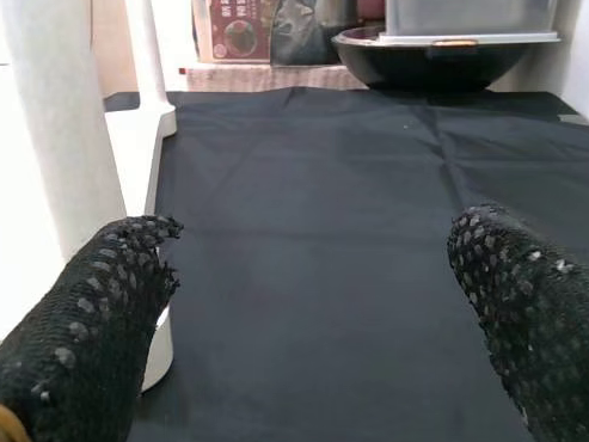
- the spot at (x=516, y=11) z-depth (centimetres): 73
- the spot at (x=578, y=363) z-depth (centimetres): 7
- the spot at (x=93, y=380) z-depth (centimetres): 6
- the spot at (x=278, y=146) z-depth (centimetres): 59
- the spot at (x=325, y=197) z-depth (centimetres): 45
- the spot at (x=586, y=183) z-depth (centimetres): 47
